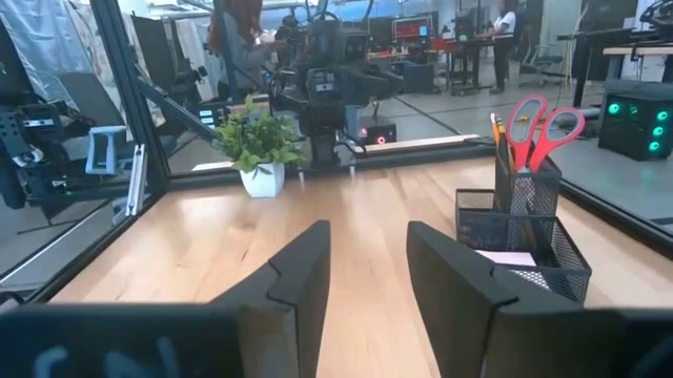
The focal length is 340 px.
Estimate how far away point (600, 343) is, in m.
0.04
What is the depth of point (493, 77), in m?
4.21
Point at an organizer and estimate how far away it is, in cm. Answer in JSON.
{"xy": [496, 231], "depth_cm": 40.7}
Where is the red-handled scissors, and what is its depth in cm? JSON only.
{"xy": [531, 106], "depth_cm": 42.6}
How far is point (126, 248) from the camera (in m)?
0.54
